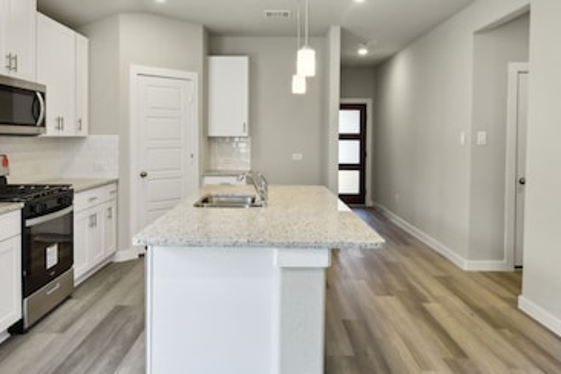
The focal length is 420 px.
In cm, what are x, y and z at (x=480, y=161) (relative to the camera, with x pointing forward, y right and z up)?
(413, 193, 26)

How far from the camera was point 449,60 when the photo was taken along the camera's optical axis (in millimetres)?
4527

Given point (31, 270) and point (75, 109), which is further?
point (75, 109)

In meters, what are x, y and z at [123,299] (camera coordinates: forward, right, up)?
(3.34, -1.24, -0.87)

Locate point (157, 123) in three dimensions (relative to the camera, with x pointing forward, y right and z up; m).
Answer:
(4.42, -1.33, 0.70)

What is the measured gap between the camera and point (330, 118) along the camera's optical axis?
15.7 ft

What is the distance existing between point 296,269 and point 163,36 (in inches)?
138

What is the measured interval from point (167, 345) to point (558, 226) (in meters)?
2.62

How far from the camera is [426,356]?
8.59ft

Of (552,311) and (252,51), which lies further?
(252,51)

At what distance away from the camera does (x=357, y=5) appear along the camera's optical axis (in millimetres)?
3995

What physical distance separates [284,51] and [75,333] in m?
3.91

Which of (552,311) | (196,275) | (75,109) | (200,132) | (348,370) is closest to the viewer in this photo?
(196,275)

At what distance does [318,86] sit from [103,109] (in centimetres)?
259

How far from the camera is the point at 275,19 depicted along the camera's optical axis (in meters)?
4.44

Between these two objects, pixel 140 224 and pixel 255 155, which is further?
pixel 255 155

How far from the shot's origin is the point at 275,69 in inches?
208

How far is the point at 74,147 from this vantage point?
165 inches

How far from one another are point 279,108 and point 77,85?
7.90ft

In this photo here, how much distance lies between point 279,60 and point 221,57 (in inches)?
31.2

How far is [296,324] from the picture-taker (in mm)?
1854

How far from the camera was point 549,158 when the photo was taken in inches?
118

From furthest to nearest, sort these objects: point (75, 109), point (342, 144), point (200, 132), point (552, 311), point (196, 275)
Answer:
point (342, 144) → point (200, 132) → point (75, 109) → point (552, 311) → point (196, 275)
